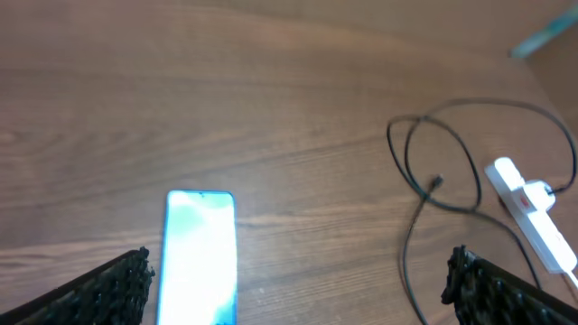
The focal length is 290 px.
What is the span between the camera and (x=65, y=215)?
0.290m

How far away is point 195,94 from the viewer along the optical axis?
1.326 feet

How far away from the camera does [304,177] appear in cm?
40.9

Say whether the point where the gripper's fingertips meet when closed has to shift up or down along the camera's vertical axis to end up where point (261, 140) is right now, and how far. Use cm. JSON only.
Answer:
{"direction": "up", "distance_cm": 6.5}

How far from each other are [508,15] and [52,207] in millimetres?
935

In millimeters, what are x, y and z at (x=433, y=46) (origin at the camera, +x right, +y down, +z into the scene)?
(340, -277, 692)

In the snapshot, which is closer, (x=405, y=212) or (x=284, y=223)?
(x=284, y=223)

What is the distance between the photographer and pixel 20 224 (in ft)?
0.900

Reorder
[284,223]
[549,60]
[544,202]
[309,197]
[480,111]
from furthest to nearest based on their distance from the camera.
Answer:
[549,60] > [480,111] > [544,202] > [309,197] > [284,223]

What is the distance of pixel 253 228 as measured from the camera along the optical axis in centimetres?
35.2

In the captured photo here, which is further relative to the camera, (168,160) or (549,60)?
(549,60)

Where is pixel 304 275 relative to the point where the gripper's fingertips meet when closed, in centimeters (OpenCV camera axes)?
(1.9, 10.1, 25.4)

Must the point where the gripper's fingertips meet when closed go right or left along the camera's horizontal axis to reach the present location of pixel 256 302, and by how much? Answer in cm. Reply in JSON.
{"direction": "left", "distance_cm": 3.5}

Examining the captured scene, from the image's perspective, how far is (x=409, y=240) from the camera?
425 millimetres

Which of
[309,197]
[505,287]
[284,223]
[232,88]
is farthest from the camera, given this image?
[232,88]

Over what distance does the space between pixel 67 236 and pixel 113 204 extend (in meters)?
0.048

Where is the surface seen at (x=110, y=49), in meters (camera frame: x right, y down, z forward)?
(-0.240, -0.152, 0.388)

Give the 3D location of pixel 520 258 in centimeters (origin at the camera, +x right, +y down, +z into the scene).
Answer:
(39.0, 16.2, 49.0)

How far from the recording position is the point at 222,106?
0.411 m

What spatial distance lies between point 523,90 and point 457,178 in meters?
0.450

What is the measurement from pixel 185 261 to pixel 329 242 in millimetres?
176

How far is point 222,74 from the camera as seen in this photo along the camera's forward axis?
1.429 feet

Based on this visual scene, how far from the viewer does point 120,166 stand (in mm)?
329

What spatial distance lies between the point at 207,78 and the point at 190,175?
153 mm

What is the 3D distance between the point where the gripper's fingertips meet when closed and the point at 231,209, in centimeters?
26.0

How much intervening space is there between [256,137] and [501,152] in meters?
0.526

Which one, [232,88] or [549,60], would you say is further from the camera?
[549,60]
